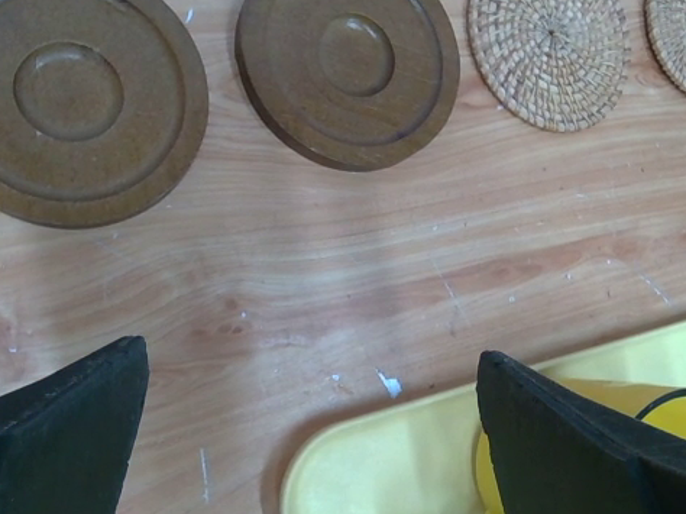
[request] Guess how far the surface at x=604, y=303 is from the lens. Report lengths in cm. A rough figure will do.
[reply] Approx. 32 centimeters
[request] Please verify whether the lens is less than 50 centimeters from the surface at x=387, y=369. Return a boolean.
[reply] True
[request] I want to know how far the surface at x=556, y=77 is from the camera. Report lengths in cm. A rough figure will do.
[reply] Approx. 32 centimeters
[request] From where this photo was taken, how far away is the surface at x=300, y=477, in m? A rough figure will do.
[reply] Approx. 0.24 meters
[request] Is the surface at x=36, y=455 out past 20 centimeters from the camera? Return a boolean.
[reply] False
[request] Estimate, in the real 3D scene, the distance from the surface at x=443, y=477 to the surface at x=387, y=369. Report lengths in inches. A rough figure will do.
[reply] Approx. 2 inches
